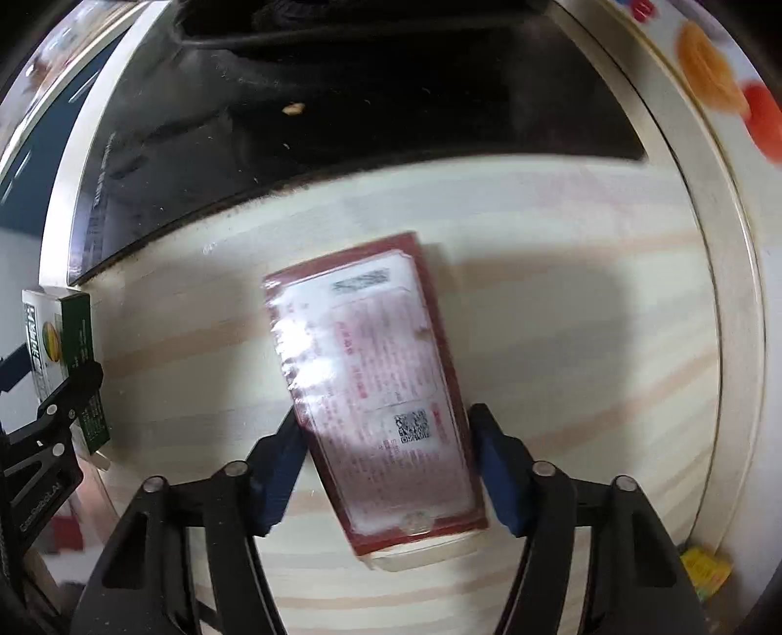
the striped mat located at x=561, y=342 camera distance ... 9.8cm
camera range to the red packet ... 8.6cm
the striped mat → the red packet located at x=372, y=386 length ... 7.0cm
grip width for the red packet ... 4.8cm
